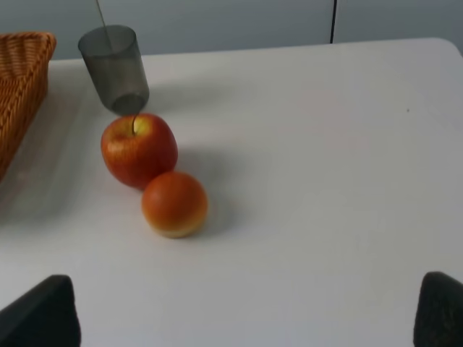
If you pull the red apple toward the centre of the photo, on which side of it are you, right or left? Right.
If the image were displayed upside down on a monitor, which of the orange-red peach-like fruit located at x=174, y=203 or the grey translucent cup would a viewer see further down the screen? The grey translucent cup.
